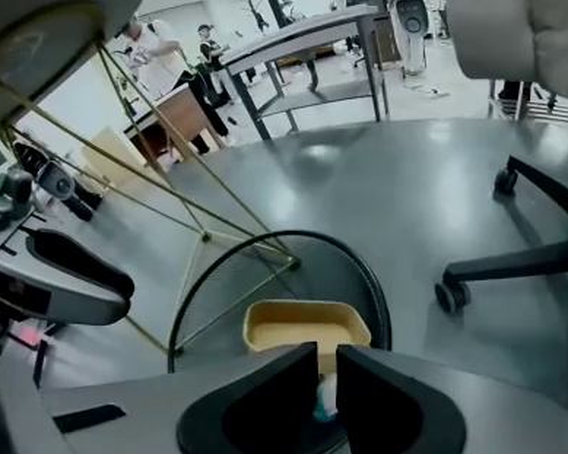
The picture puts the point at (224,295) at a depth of 23.3 inches.
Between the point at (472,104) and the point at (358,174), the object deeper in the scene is the point at (472,104).
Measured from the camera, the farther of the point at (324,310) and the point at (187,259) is the point at (187,259).
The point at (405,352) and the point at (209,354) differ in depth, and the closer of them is the point at (405,352).
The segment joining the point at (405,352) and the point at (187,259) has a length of 29.0 inches.
